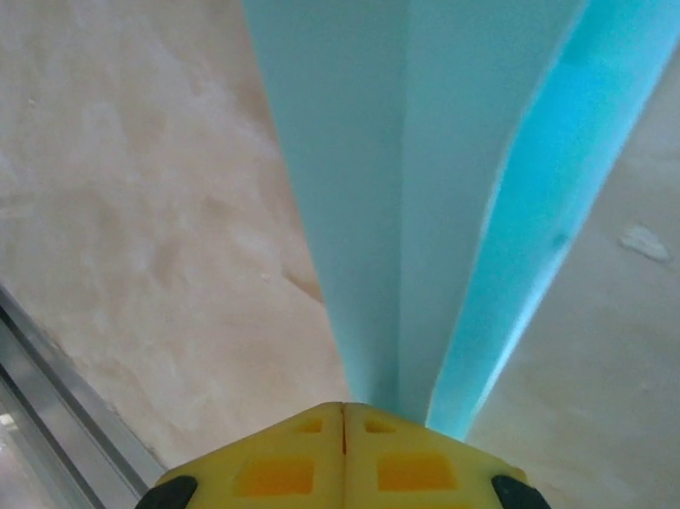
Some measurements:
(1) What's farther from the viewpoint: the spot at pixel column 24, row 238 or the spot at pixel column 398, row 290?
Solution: the spot at pixel column 24, row 238
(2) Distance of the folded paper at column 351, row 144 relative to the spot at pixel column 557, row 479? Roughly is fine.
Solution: ~8 centimeters
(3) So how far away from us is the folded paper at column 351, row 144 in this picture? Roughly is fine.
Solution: ~10 centimeters
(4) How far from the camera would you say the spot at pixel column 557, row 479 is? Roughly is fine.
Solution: ~8 centimeters
